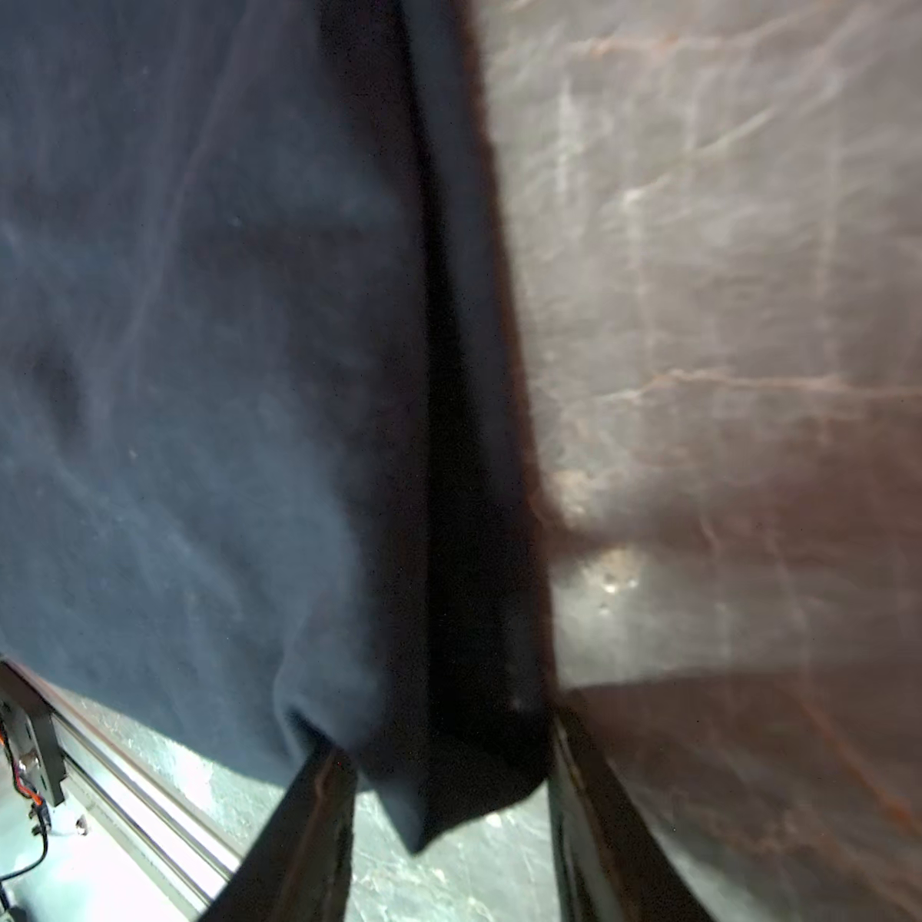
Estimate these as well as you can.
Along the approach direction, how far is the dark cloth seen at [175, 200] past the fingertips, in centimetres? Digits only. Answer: 3.0
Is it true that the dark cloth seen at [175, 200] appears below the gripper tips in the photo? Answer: no
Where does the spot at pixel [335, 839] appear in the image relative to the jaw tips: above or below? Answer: below
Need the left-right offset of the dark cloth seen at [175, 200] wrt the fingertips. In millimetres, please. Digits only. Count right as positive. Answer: -42
